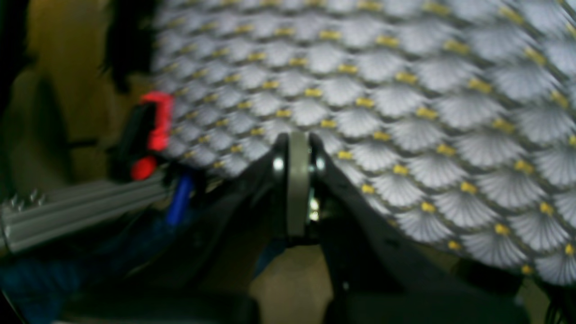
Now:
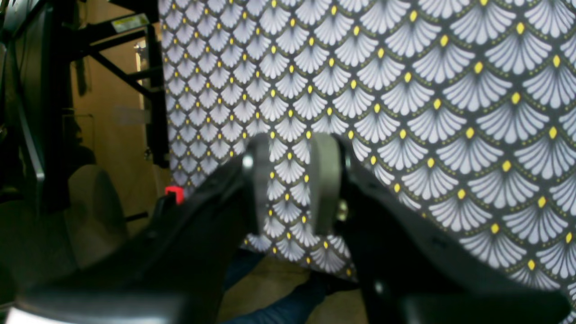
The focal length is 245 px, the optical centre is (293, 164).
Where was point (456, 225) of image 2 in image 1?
[561, 184]
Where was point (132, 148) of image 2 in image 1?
[81, 62]
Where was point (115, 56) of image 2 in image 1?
out of view
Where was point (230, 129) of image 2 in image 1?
[255, 20]
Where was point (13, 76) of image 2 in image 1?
out of view
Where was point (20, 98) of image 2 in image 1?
out of view
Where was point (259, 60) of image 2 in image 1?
out of view
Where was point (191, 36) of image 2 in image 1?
out of view
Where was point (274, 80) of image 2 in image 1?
out of view
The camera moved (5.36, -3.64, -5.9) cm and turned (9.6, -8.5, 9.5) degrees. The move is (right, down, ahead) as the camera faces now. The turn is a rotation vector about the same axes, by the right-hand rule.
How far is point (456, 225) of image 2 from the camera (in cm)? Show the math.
Same point in image 1: (561, 184)
Lens distortion: too large to triangulate
Estimated depth ≈ 16.4 cm
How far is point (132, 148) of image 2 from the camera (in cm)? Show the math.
Same point in image 1: (81, 62)
Lens distortion: small
With the camera's turn undone = (81, 62) rotated by (-9.6, 8.5, -9.5) degrees = (136, 143)
Disparity in y = 143 - 148 = -5 px, too small to triangulate
Estimated depth ≈ 173.9 cm
